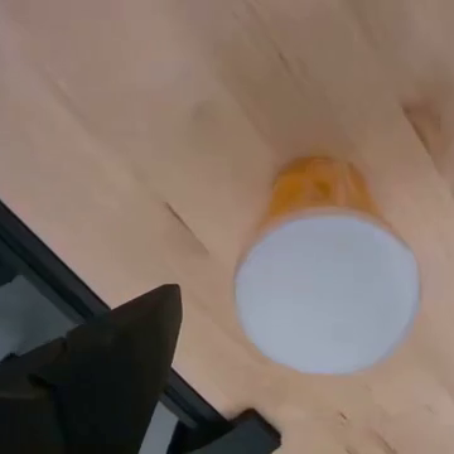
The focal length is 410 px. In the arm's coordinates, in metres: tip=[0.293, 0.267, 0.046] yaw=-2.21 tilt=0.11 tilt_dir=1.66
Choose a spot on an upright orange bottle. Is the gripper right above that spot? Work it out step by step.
Upright orange bottle: at (323, 284)
Going straight down, the gripper lands at: (329, 298)
Gap right in the picture ≈ -0.002 m
Gap up in the picture ≈ 0.012 m
Picture right, in the arm's axes = (cos(yaw), sin(yaw)) = (cos(-2.21), sin(-2.21)) = (-0.597, -0.803)
Picture up, in the arm's axes = (-sin(yaw), cos(yaw)) = (0.803, -0.597)
Move = gap right × picture right + gap up × picture up = -0.002 × (-0.597, -0.803) + 0.012 × (0.803, -0.597) = (0.011, -0.006) m
Target = tip + move = (0.293, 0.267) + (0.011, -0.006) = (0.304, 0.261) m
Length of the move = √(0.011² + (-0.006)²) = 0.013 m
Lined up (within 0.02 m)? 0.013 < 0.02, so yes
